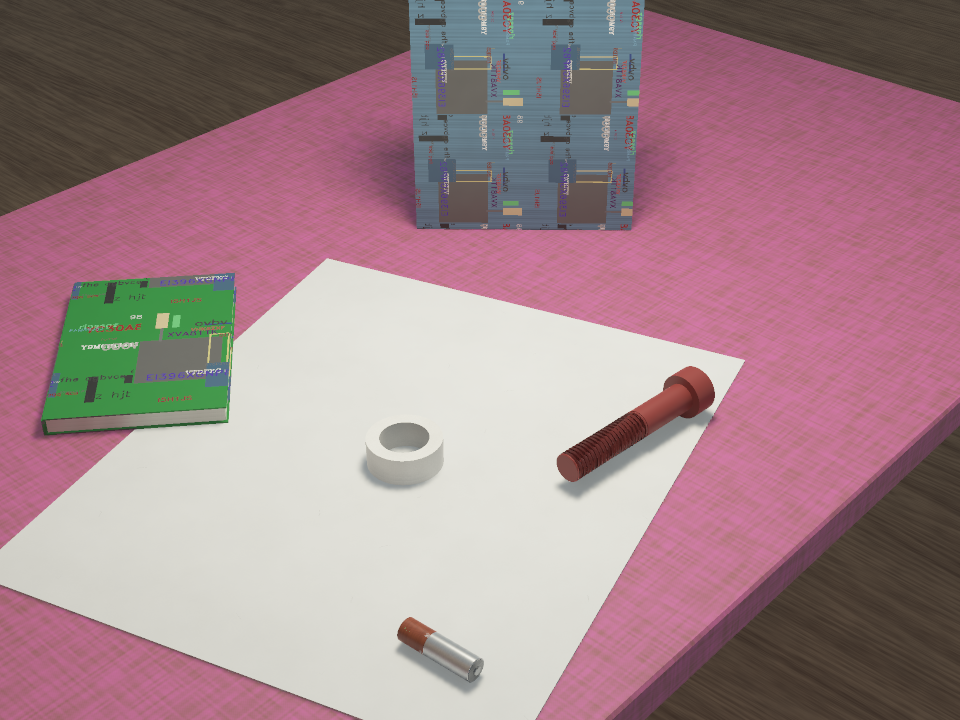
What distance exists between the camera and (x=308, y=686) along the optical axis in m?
0.772

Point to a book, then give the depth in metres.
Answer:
[143, 355], 1.012 metres

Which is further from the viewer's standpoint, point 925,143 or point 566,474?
point 925,143

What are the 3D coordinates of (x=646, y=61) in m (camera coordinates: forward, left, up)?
(1.479, -0.169, 0.303)

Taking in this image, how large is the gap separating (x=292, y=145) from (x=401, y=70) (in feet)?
0.638

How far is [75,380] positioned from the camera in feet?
3.239

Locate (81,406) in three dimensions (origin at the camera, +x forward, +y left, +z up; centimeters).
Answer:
(96.2, 26.4, -3.1)

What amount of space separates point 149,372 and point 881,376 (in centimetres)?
50.5

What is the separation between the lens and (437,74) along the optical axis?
111.4cm

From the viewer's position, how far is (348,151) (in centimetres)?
131.1

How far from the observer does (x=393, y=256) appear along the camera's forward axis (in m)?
1.153

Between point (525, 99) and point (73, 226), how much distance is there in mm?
388

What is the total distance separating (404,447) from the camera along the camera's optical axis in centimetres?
94.4

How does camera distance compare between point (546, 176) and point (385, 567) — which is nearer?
point (385, 567)

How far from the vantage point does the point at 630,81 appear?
111.3cm

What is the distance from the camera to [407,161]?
1293mm

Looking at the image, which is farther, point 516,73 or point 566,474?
point 516,73

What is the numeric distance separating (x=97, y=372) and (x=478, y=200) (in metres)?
0.344
